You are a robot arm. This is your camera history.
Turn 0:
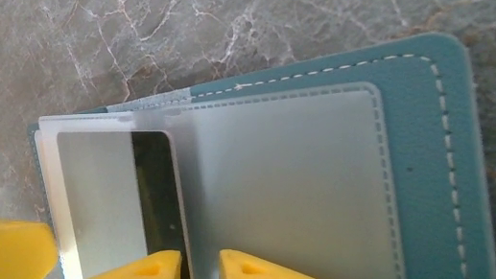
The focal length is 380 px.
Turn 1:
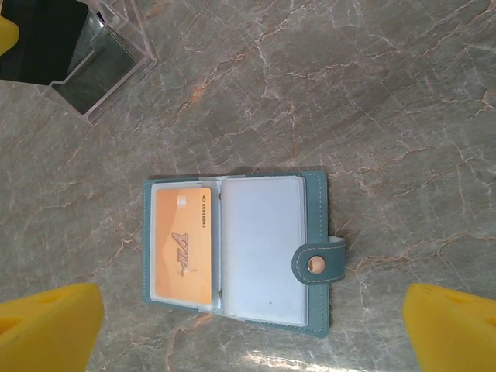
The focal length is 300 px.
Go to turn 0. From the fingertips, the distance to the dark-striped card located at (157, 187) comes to 2 cm.
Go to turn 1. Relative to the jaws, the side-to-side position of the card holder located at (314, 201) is 4 cm right.
